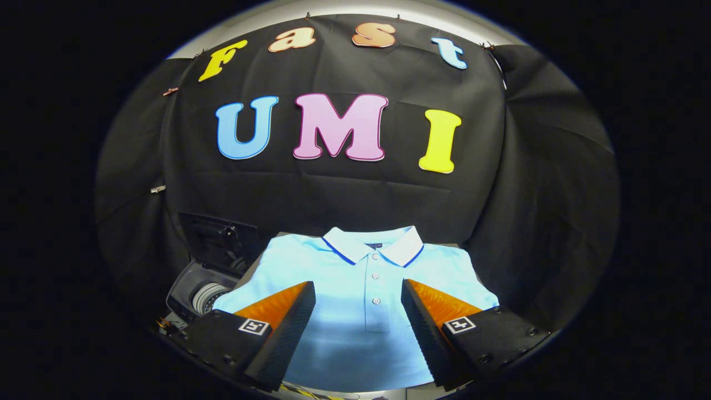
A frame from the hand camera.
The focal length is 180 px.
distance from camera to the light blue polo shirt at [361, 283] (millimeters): 233
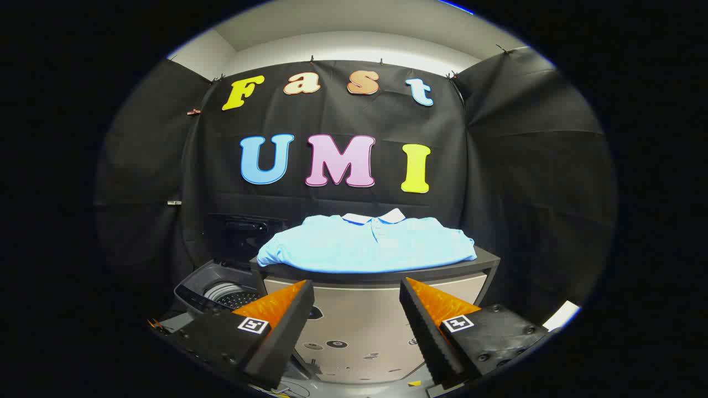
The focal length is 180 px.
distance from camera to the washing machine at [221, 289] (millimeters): 485
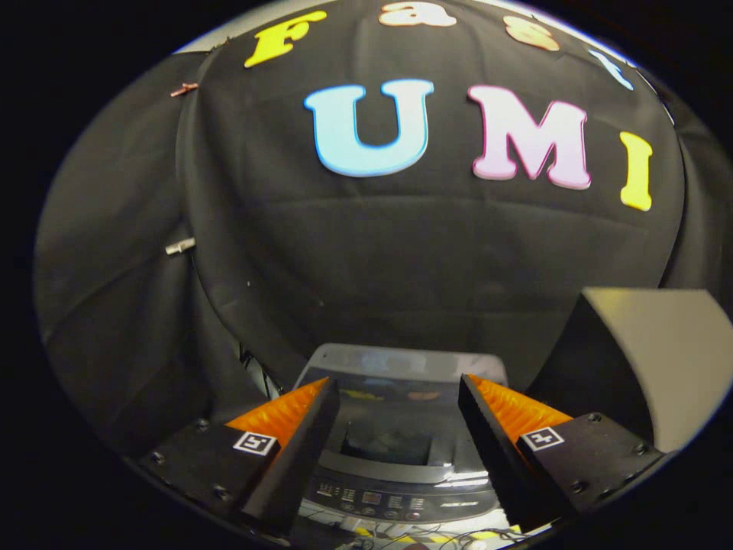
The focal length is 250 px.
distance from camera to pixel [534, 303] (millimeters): 666
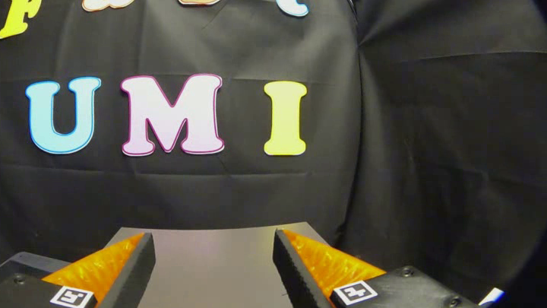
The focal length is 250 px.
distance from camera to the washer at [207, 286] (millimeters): 284
